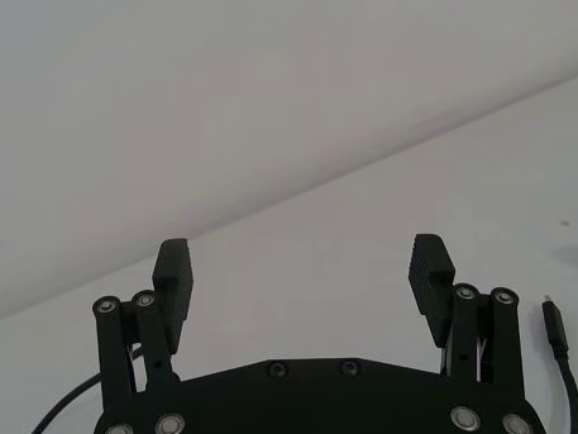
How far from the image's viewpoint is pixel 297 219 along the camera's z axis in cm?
49.2

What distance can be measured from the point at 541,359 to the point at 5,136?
1.330 ft

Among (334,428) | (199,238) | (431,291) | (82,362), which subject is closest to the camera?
(334,428)

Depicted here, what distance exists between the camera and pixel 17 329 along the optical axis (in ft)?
1.449

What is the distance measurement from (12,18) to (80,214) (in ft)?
0.525

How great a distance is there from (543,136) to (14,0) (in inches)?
18.36

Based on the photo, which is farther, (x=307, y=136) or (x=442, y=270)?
(x=307, y=136)

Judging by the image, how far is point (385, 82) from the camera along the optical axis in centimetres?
52.0

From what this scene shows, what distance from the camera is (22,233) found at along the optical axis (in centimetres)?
41.4

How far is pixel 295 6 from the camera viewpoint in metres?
0.449

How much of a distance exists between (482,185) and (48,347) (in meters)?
0.403

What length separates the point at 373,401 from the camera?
0.349 ft

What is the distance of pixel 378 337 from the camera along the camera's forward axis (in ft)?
1.135

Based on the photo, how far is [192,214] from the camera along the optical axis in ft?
1.564

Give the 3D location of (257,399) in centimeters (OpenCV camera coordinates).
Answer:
(-0.7, 4.0, 10.8)

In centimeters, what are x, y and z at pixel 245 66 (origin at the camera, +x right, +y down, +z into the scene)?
(-3.9, -13.5, 44.9)

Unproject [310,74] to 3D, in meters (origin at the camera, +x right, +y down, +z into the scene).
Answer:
(0.021, -0.137, 0.479)

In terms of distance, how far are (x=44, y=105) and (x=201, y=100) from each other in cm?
12.7

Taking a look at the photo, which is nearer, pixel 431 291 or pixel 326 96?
pixel 431 291

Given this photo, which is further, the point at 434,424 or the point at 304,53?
the point at 304,53

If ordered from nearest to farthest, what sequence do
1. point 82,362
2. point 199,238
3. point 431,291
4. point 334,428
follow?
point 334,428
point 431,291
point 82,362
point 199,238

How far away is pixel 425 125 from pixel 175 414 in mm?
513

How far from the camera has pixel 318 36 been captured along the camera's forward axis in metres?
0.469
